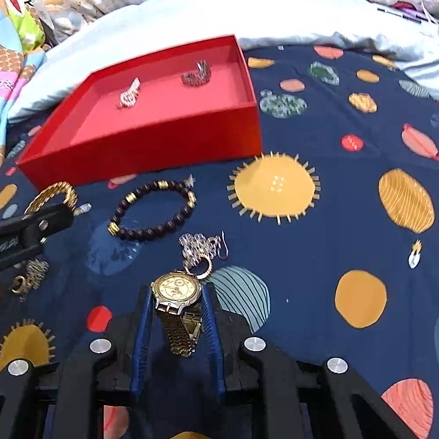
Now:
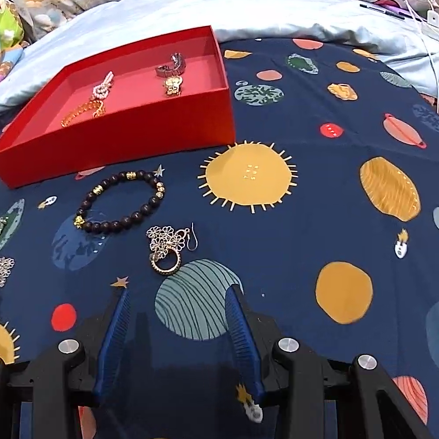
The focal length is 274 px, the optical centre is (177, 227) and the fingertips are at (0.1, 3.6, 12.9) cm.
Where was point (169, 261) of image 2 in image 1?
[201, 268]
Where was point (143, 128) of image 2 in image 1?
[175, 140]
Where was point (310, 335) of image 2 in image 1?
[322, 338]
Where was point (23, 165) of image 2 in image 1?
[54, 172]
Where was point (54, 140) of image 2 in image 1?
[85, 148]
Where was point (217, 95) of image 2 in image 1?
[243, 106]
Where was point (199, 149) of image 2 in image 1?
[228, 160]
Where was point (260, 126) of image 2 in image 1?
[285, 138]
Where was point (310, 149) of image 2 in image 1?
[333, 162]
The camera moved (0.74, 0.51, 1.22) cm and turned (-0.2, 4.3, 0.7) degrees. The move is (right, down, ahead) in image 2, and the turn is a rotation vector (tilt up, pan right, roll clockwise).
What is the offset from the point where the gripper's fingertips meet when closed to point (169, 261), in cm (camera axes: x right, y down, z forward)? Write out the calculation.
In image 1: (201, 268)
Lens distortion: small
Without the rotation = (201, 268) rotated by (0.2, -4.3, -0.7) degrees = (181, 267)
Parallax in x = 181 - 169 = 12 px
Pixels from centre = 181 - 177 = 4 px
Depth = (focal length * move right - pixels from centre * move ahead) / parallax = (274 * 0.74 - 4 * 1.22) / 12 = (202.76 - 4.88) / 12 = 197.88 / 12 = 16.5 cm
Right of the camera = (x - centre x) * depth / focal length = (169 - 177) * 16.5 / 274 = -0.5 cm
Down from the camera = (y - centre y) * depth / focal length = (261 - 227) * 16.5 / 274 = 2.0 cm
From the fingertips = (right, down, depth) - fingertips = (-0.5, 2.0, 16.5) - (0.1, 3.6, 12.9) = (-0.6, -1.6, 3.6) cm
Is that point where the fingertips would close? no
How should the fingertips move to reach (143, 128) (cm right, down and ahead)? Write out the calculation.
In image 1: (175, 140)
Lens distortion: too large to triangulate
Depth: about 19.8 cm
Right of the camera: about -2.6 cm
Down from the camera: about -7.5 cm
From the fingertips = (right, down, depth) - fingertips = (-2.6, -7.5, 19.8) - (0.1, 3.6, 12.9) = (-2.7, -11.1, 6.9) cm
Is that point where the fingertips would close? no
